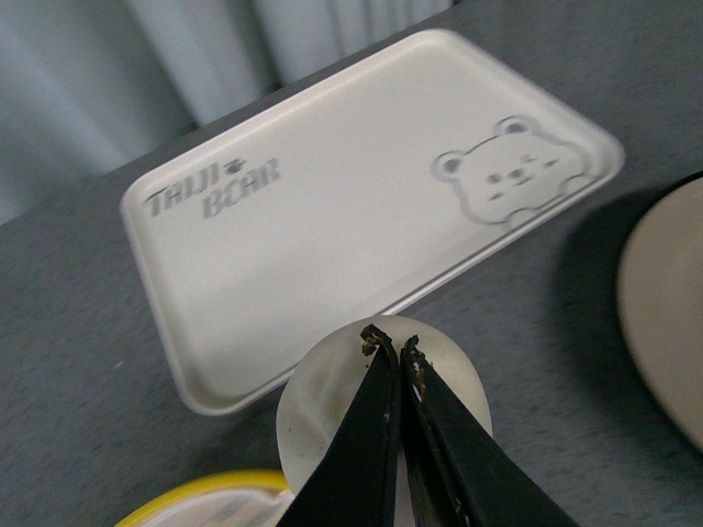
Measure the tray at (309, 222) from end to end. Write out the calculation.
Actual size ≈ 38.4 cm
Edge pixels: (155, 314), (530, 83)
Size in pixels = √((530 − 155)² + (314 − 83)²) = 440 px
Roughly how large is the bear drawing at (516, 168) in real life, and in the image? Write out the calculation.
Actual size ≈ 10.6 cm
Edge pixels: (460, 201), (565, 141)
Size in pixels = √((565 − 460)² + (201 − 141)²) = 121 px
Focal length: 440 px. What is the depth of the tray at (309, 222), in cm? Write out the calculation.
Distance = focal length × actual size / size in pixels = 440 × 38.4 / 440 = 38.4 cm
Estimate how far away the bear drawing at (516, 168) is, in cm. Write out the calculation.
Distance = focal length × actual size / size in pixels = 440 × 10.6 / 121 = 38.5 cm
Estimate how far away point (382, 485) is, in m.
0.061
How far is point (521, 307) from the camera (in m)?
0.299
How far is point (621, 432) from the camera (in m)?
0.250
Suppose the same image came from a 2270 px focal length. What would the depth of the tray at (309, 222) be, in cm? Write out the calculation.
Distance = focal length × actual size / size in pixels = 2270 × 38.4 / 440 = 198.1 cm
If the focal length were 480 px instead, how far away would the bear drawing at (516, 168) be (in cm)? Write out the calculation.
Distance = focal length × actual size / size in pixels = 480 × 10.6 / 121 = 42.0 cm
